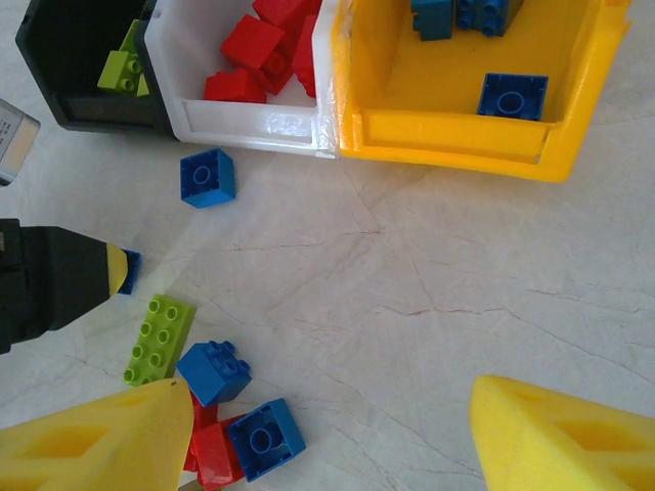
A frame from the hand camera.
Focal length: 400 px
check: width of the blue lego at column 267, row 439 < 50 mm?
yes
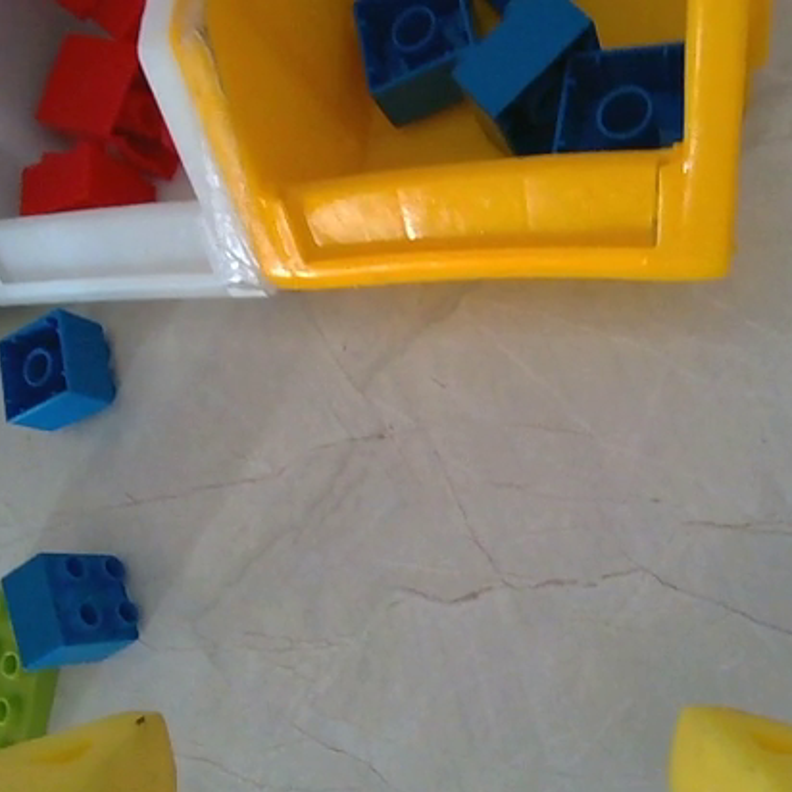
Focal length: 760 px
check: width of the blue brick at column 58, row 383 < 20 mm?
no
